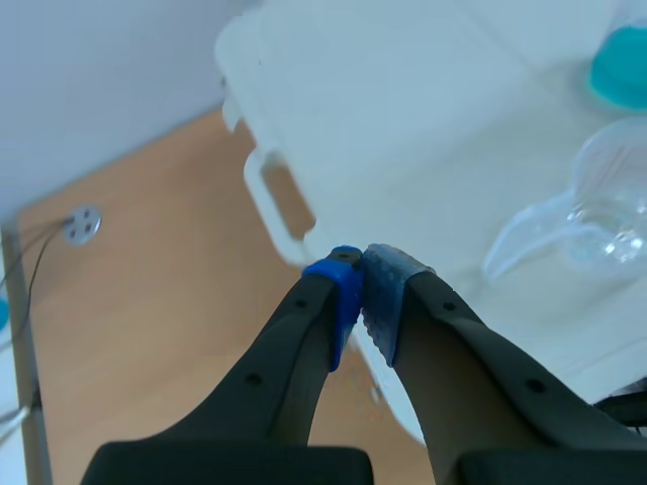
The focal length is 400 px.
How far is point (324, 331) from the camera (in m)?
0.102
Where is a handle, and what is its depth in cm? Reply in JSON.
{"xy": [290, 248], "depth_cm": 36.8}
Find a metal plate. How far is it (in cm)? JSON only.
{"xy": [82, 229], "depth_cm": 69.2}
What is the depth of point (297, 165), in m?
0.395
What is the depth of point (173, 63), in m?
0.657
